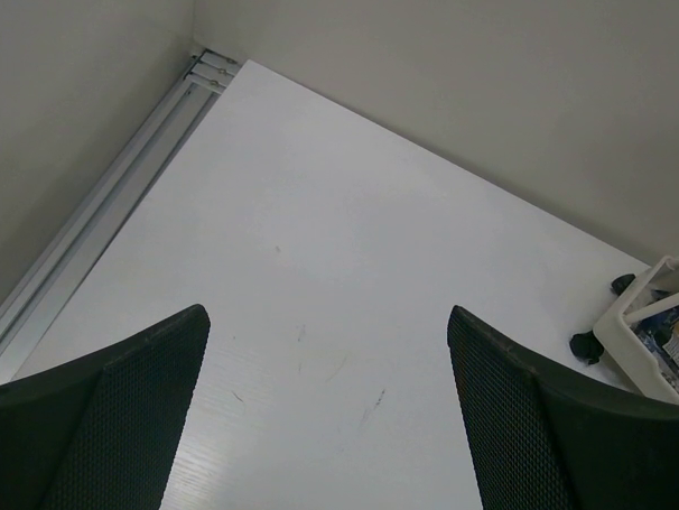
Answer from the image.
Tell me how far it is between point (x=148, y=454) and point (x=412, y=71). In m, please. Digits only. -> 0.588
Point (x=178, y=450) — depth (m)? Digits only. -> 0.372
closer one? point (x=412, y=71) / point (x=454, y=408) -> point (x=454, y=408)
